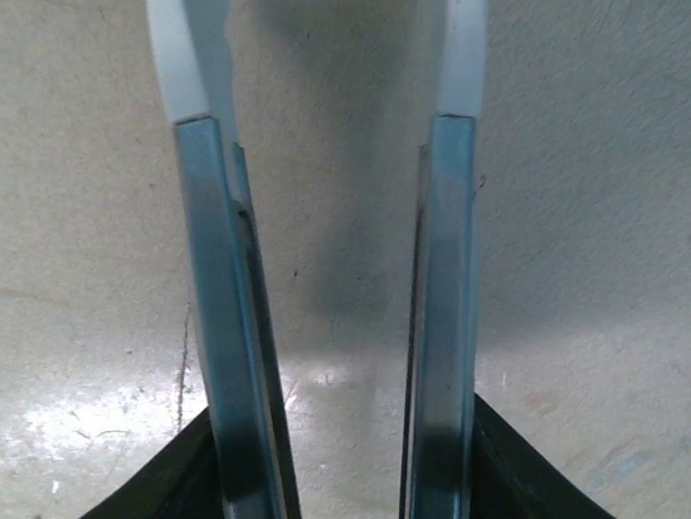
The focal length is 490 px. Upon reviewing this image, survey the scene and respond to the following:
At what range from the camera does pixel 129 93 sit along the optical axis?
0.11 m

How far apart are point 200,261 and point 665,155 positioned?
0.12 metres

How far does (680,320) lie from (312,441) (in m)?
0.10

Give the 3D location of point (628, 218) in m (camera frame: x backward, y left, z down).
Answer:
(-0.126, -0.073, -0.010)

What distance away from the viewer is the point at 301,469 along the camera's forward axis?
13.5 cm

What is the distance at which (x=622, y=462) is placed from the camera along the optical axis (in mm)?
141

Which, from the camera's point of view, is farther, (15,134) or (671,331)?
(671,331)

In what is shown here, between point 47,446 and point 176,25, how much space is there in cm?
11.2

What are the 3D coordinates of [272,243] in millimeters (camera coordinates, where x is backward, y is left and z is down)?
(-122, 18, -4)

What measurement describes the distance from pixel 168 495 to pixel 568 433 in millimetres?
116

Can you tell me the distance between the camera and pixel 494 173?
0.400 ft

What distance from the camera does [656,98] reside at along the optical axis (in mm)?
121

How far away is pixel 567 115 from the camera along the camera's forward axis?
0.12 meters

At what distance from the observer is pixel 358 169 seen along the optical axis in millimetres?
120

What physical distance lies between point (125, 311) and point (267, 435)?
0.07m

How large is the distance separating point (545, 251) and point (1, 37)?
5.47 inches

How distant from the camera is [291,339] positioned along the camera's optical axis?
128 millimetres

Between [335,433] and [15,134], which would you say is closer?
[15,134]

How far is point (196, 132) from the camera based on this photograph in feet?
0.26

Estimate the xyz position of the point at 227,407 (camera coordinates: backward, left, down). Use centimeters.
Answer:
(-7.5, 1.8, 2.3)
